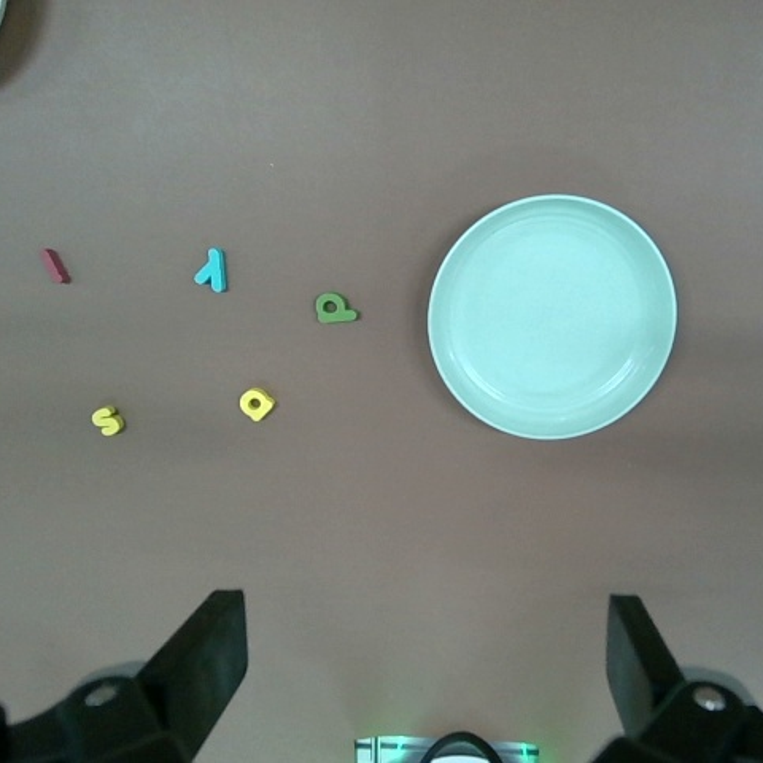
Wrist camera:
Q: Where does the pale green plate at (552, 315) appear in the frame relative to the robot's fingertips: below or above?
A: Above.
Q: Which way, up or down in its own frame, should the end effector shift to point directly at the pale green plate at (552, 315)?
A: Up.
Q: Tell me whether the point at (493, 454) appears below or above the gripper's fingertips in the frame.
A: Above.
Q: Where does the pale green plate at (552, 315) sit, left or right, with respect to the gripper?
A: Right.
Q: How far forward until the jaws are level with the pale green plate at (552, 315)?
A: 35.7 cm.
